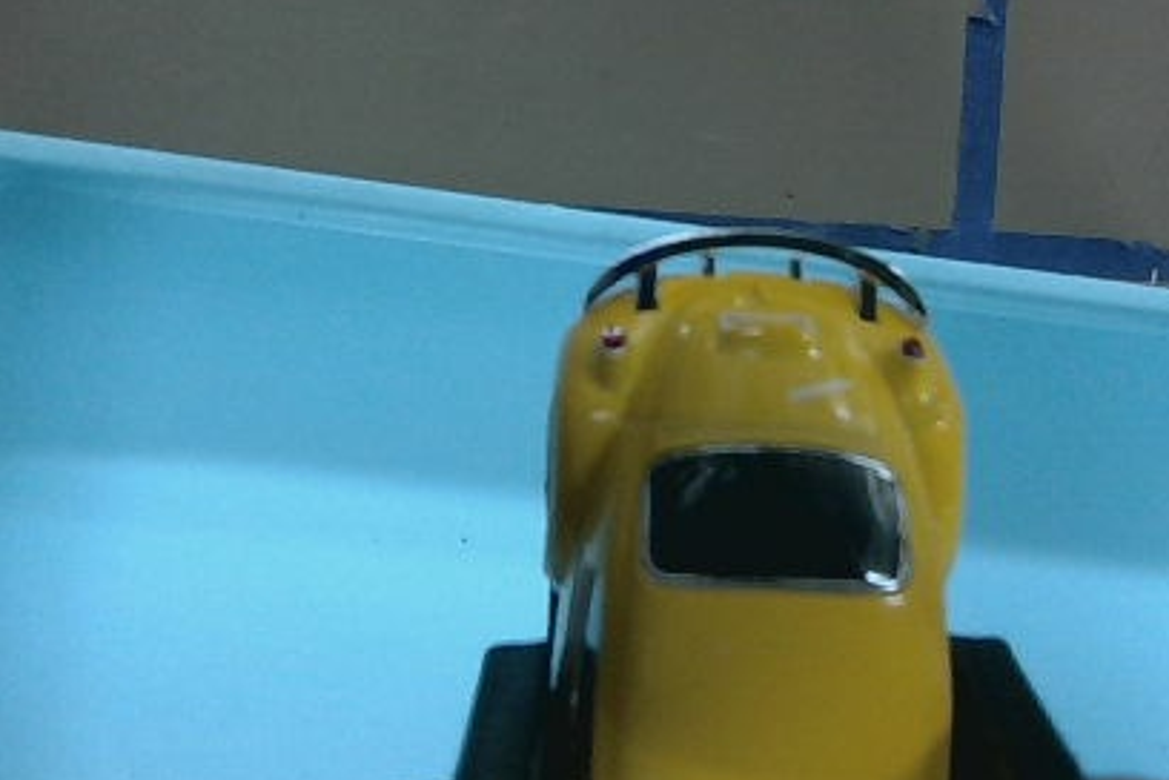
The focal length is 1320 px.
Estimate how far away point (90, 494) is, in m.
0.307
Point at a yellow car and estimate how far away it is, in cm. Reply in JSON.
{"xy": [757, 425], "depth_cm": 13.9}
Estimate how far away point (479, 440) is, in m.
0.313
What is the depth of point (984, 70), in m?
0.325
